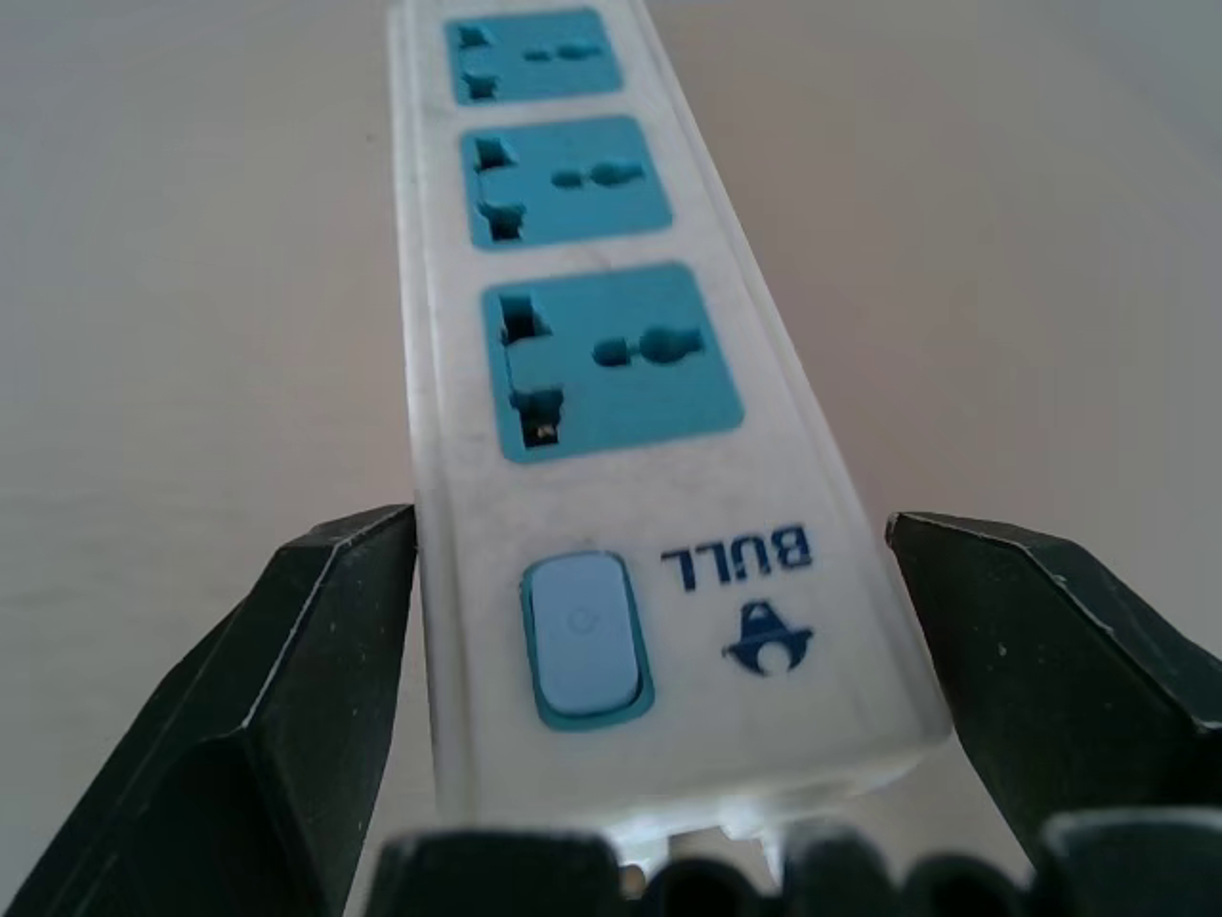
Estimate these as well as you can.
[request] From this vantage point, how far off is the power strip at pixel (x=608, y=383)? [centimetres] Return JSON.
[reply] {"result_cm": 10.4}
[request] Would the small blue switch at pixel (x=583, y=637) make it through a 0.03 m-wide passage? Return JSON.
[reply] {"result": true}
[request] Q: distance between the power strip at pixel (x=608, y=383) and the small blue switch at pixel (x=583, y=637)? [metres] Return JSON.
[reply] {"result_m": 0.036}
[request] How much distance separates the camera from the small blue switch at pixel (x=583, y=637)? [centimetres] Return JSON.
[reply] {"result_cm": 8.4}
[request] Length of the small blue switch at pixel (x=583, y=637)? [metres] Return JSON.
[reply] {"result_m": 0.019}
